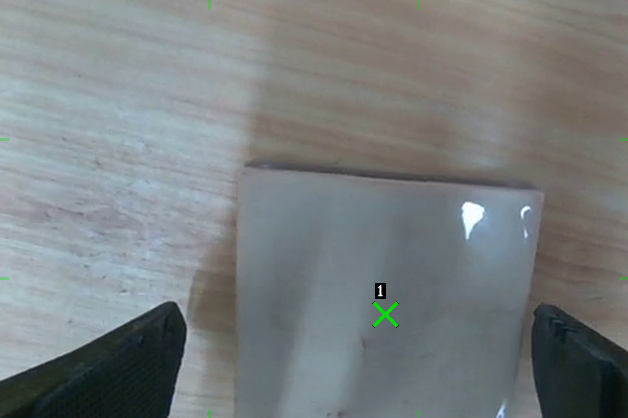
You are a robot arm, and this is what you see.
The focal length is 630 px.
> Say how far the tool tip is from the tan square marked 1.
approximately 7 millimetres
